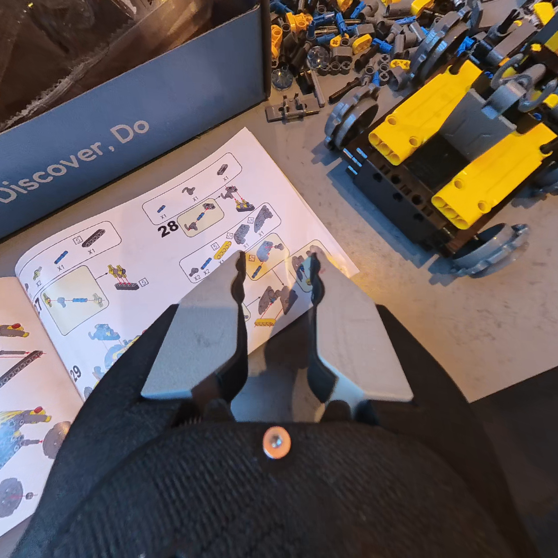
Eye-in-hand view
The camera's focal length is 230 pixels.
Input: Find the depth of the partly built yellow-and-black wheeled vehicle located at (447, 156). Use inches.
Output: 5.1 inches
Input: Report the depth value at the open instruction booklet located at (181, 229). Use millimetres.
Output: 156 millimetres
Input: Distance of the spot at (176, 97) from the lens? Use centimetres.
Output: 13.4 centimetres
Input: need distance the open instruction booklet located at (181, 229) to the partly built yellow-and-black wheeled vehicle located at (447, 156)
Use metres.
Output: 0.165 metres
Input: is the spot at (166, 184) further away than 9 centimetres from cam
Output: yes
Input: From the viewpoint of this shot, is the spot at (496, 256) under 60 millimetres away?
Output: no
